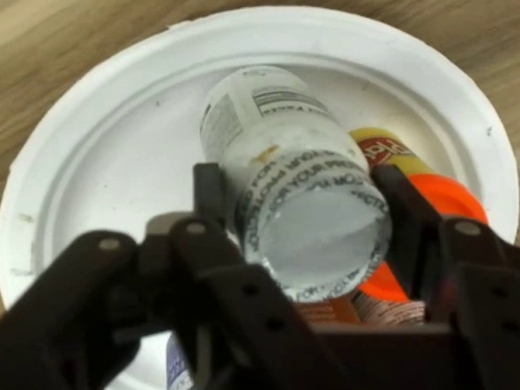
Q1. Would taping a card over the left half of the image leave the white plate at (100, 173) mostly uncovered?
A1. No

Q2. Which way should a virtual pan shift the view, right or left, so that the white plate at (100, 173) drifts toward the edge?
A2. Right

